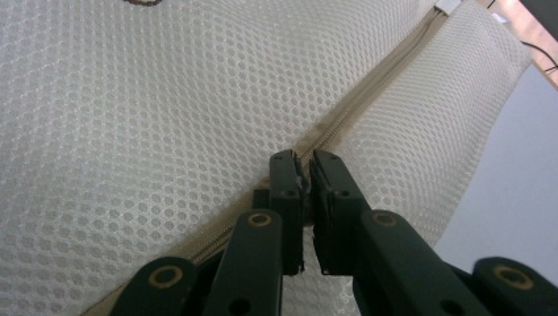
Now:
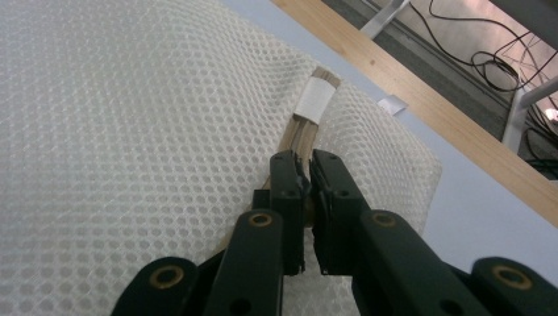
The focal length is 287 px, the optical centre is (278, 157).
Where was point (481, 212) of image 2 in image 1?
[540, 100]
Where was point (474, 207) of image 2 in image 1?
[537, 96]
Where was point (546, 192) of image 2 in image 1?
out of view
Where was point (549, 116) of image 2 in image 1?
out of view
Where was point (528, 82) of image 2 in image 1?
out of view
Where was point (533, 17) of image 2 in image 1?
out of view
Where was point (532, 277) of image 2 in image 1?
on the gripper
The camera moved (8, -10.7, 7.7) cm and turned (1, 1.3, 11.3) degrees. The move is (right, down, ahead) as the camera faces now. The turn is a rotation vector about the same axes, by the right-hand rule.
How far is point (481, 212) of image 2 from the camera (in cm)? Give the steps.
Match in image 1: (540, 100)
Lens distortion: small
Without the rotation = (540, 100) rotated by (-1, -1.3, -11.3) degrees = (512, 58)
Disparity in y = 58 - 212 = -154 px
Pixels from centre = 58 - 157 = -99 px
Depth = (focal length × move down - pixels from centre × move ahead) / disparity = (287 × (-10.7) - (-99) × 7.7) / (-154) = (-3070.9 - (-762.3)) / (-154) = -2308.6 / (-154) = 15.0 cm
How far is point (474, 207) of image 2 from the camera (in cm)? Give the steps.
Match in image 1: (537, 96)
Lens distortion: small
Without the rotation = (537, 96) rotated by (-1, -1.3, -11.3) degrees = (508, 55)
Disparity in y = 55 - 207 = -152 px
Pixels from centre = 55 - 157 = -102 px
Depth = (focal length × move down - pixels from centre × move ahead) / disparity = (287 × (-10.7) - (-102) × 7.7) / (-152) = (-3070.9 - (-785.4)) / (-152) = -2285.5 / (-152) = 15.0 cm
